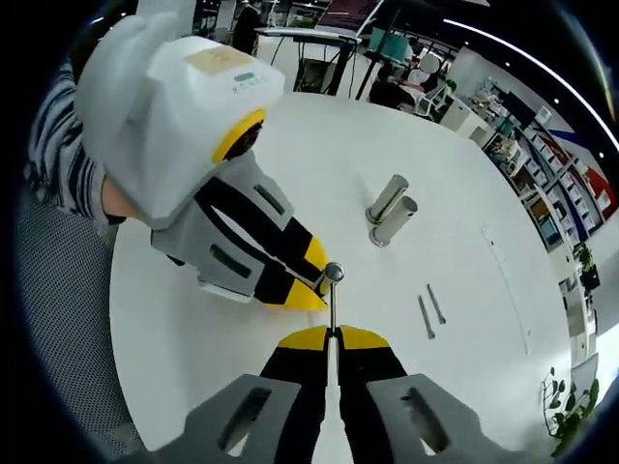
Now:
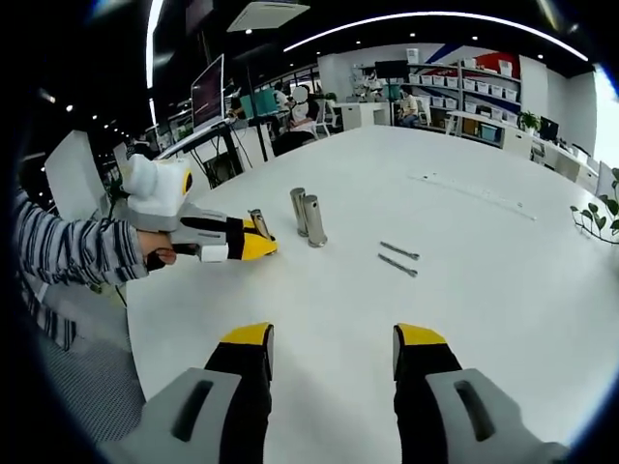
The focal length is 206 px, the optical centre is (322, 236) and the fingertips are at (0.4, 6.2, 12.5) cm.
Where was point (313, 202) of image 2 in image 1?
[411, 212]
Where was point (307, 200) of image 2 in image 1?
[406, 203]
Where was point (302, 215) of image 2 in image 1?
[389, 207]
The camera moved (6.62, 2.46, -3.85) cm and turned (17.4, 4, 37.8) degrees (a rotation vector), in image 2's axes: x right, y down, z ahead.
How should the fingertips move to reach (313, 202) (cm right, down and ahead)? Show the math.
Same point in image 1: (411, 212)
Lens distortion: small
Corrected for the turn = (411, 212) rotated by (-17.4, -4, -37.8) degrees = (381, 227)
Disparity in x = 381 - 313 = 68 px
Pixels from centre = 381 - 322 = 59 px
Depth = (focal length * move right - pixels from centre * move ahead) / disparity = (206 * 6.62 - 59 * (-3.85)) / 68 = (1363.72 - (-227.15)) / 68 = 1590.87 / 68 = 23.4 cm
Right of the camera = (x - centre x) * depth / focal length = (313 - 322) * 23.4 / 206 = -1.0 cm
Down from the camera = (y - centre y) * depth / focal length = (202 - 236) * 23.4 / 206 = -3.9 cm
Offset = (right, down, depth) - fingertips = (-1.0, -3.9, 23.4) - (0.4, 6.2, 12.5) = (-1.4, -10.1, 10.9) cm
Between the fingers? no
